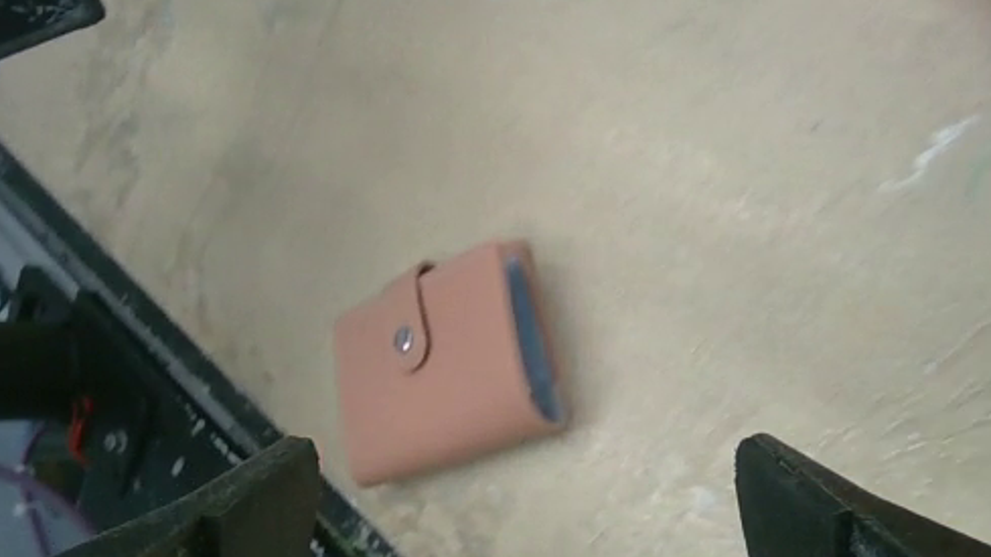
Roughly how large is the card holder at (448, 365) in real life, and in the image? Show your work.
True size ≈ 8.0 cm
Opposite edges: (417, 266), (464, 461)
Size in the image = √((464 − 417)² + (461 − 266)²) = 201 px
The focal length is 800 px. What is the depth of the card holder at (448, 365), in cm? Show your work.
Distance = focal length × true size / size in the image = 800 × 8.0 / 201 = 31.8 cm
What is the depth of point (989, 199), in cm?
21.4
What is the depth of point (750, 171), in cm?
25.5
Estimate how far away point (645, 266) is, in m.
0.28
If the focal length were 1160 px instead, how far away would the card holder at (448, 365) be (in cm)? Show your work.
Distance = focal length × true size / size in the image = 1160 × 8.0 / 201 = 46.2 cm
